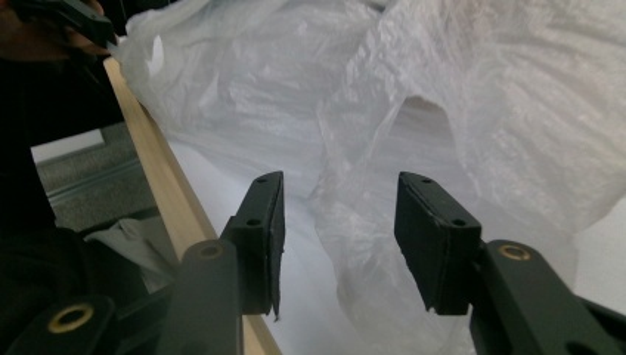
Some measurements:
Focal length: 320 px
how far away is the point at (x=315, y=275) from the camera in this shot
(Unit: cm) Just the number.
19.1
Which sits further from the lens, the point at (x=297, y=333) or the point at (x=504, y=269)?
point at (x=297, y=333)
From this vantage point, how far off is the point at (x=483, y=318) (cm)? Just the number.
6.8
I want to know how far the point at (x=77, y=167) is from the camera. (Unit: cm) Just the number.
139.6
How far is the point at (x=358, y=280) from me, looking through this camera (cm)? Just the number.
18.1
